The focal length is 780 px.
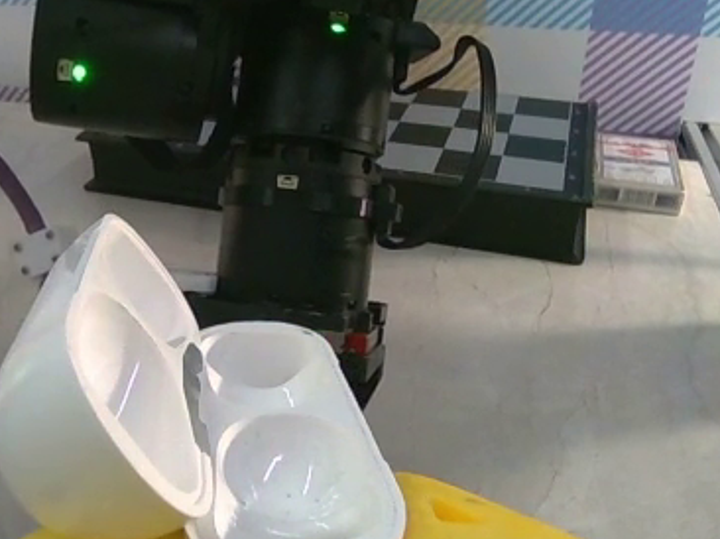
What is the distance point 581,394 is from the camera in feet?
1.274

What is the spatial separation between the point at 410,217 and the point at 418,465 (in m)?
0.201

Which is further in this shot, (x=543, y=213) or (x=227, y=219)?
(x=543, y=213)

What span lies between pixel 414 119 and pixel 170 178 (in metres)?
0.185

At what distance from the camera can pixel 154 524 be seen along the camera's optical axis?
2.55 inches

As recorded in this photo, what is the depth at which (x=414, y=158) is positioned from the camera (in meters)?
0.517

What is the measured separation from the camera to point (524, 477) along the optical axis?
0.342 meters

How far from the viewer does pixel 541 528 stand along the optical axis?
3.00 inches

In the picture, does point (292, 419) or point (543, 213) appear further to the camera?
point (543, 213)

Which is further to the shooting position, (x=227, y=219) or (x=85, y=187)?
(x=85, y=187)

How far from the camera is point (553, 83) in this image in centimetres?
69.5

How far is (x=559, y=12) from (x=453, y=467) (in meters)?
0.459

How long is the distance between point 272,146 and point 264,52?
3.3 centimetres

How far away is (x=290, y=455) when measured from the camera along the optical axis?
79 millimetres

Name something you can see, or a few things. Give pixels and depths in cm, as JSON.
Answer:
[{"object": "open white charging case", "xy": [264, 496], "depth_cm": 7.3}]

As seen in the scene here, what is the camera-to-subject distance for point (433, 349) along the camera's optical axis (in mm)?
415

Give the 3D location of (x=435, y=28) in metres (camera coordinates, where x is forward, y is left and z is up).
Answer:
(0.688, -0.067, 0.215)

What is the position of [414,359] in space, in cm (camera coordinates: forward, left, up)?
(40.8, -2.7, -4.6)
